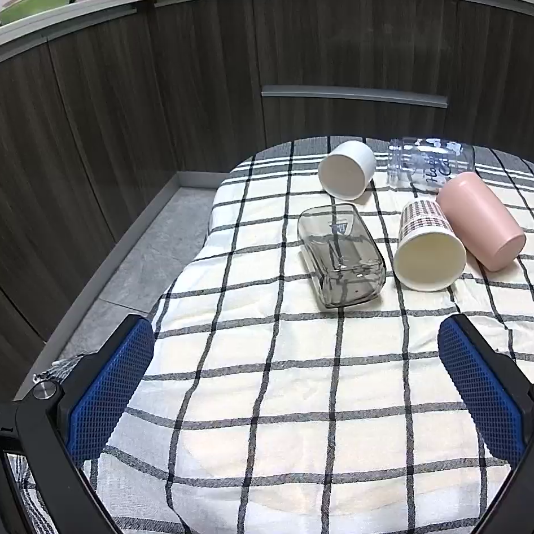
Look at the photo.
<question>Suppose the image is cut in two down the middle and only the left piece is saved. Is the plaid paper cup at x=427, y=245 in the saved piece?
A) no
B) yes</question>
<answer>A</answer>
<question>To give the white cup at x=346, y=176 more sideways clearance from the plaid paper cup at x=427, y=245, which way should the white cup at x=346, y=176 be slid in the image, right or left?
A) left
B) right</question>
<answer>A</answer>
